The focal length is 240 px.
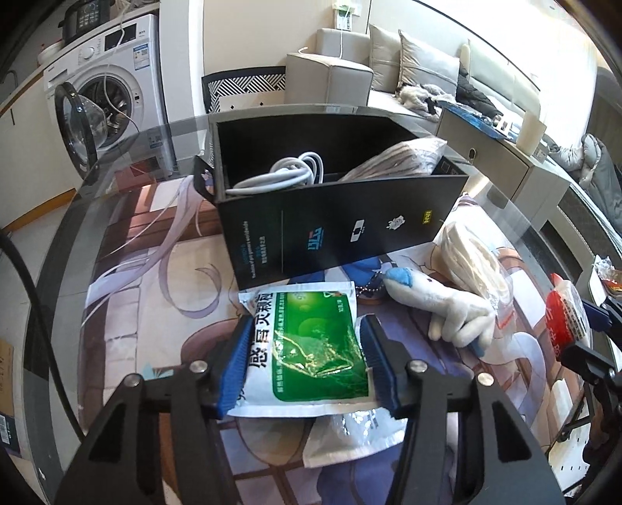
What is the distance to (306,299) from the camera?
0.127m

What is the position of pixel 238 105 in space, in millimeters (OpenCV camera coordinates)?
(-462, -1004, 1279)

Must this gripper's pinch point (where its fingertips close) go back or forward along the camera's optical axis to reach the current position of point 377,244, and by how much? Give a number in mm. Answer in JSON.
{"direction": "forward", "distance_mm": 41}

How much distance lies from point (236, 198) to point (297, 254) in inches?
2.26

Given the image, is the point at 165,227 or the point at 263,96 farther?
the point at 263,96

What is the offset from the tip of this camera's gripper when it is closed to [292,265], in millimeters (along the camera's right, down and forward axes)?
(-11, -30, 24)

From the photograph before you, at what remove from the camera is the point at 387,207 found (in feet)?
0.467

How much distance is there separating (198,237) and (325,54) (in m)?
1.486

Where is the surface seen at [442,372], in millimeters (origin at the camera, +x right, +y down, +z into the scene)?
(88, 75, 127)

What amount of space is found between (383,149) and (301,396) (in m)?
0.236

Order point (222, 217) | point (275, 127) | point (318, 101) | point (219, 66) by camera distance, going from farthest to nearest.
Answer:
point (219, 66), point (318, 101), point (275, 127), point (222, 217)

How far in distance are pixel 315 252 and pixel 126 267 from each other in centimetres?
15.7

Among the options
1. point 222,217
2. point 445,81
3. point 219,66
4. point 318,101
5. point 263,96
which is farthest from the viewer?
point 263,96

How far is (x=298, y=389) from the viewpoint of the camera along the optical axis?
0.293 ft

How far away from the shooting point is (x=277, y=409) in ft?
0.275

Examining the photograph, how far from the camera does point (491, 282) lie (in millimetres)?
138

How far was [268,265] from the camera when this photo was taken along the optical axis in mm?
144

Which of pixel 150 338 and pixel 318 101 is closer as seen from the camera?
pixel 150 338

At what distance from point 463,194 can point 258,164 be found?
0.888 feet

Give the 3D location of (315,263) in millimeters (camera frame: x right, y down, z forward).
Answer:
(4, 3, 161)

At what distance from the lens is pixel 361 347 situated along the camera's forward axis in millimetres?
106

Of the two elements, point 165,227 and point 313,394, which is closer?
point 313,394

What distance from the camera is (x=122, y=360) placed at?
0.111 m

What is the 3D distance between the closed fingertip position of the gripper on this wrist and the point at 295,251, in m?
0.042

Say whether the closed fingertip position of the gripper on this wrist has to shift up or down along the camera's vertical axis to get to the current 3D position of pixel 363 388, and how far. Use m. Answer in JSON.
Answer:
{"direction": "down", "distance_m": 0.021}

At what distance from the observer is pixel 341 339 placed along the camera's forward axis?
107 mm

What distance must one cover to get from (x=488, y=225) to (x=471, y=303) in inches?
7.02
